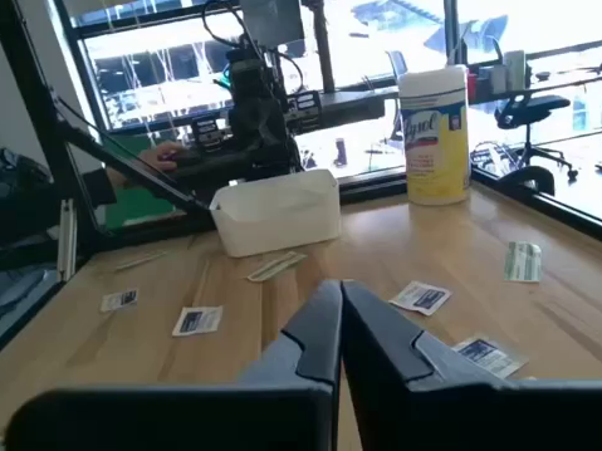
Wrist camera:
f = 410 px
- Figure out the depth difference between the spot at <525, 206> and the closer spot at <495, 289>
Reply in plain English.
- The difference in camera distance, the spot at <525, 206> minus the spot at <495, 289>, is 7.3 inches.
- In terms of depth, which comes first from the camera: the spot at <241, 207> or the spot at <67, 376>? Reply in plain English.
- In the depth comparison of the spot at <241, 207> and the spot at <67, 376>, the closer one is the spot at <67, 376>.
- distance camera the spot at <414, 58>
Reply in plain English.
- From the viewpoint of this photo, the spot at <414, 58> is 141.3 inches away.
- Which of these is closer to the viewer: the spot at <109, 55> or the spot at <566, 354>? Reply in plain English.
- When the spot at <109, 55> and the spot at <566, 354> are compared by distance to the camera, the closer is the spot at <566, 354>.
